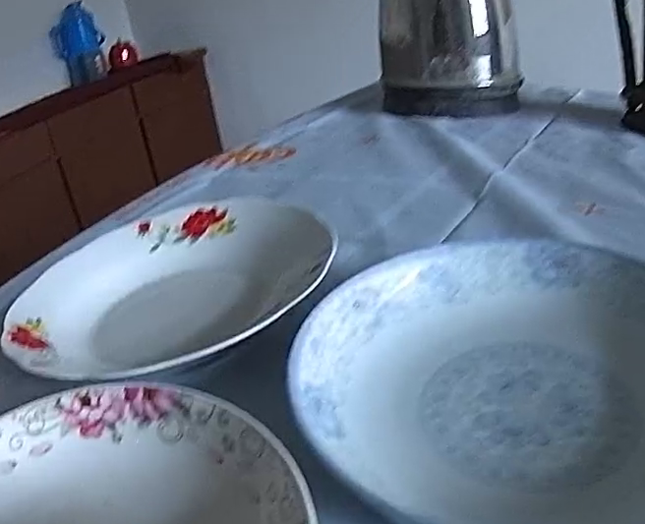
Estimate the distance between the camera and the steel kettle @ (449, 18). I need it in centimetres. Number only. 60.3
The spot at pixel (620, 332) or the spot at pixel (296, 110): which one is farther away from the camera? spot at pixel (296, 110)
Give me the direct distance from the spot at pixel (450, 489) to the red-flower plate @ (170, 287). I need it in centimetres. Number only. 21.4
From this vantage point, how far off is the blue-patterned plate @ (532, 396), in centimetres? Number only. 21.4
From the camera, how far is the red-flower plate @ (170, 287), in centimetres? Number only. 34.0
